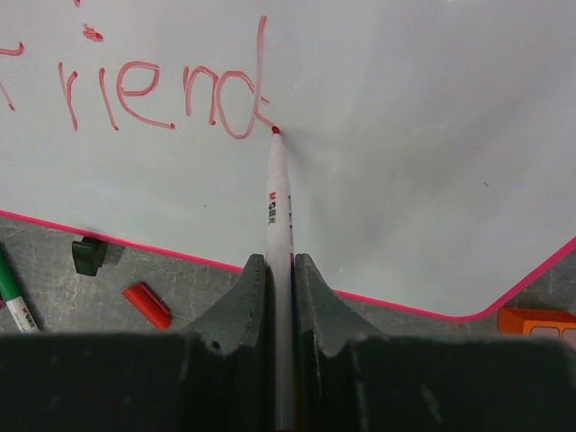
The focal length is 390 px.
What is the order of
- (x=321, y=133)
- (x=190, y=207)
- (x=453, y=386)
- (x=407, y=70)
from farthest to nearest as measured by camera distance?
(x=190, y=207)
(x=321, y=133)
(x=407, y=70)
(x=453, y=386)

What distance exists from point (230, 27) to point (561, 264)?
333 mm

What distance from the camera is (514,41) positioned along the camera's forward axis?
0.142m

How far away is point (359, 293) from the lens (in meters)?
0.269

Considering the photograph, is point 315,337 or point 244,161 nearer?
point 315,337

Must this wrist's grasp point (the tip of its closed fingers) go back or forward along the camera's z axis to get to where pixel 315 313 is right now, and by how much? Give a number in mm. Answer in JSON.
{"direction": "back", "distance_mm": 63}

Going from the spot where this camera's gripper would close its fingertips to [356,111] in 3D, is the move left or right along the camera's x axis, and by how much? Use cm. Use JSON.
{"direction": "right", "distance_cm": 3.2}

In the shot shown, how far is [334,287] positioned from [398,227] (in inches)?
2.96

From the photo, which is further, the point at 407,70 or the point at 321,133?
the point at 321,133

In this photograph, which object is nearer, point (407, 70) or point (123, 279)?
point (407, 70)

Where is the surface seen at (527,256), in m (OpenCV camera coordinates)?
(0.135, 0.023, 0.218)

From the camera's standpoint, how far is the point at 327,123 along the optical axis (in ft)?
0.578

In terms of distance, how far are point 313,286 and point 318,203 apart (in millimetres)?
110

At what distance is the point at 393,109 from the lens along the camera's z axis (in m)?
0.167

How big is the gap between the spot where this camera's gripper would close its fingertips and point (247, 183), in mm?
72

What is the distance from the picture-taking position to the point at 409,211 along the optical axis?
0.679 feet

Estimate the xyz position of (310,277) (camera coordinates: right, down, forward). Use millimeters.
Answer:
(7, 18, 113)

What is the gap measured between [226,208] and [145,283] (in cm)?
11.2

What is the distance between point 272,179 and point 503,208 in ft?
0.401

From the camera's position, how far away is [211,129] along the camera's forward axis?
0.187 meters

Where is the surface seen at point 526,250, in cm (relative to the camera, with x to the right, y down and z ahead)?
(13.3, 1.9, 21.5)

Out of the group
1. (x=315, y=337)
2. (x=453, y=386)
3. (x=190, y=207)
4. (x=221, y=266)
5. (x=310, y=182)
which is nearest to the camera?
(x=453, y=386)

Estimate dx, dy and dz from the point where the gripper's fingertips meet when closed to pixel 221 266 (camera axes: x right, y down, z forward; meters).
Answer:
(-0.045, 0.018, 0.121)

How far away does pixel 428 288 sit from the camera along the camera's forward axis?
0.253 metres

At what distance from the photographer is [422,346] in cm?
3.2

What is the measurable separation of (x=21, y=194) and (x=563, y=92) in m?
0.293

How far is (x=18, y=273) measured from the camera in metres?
0.281
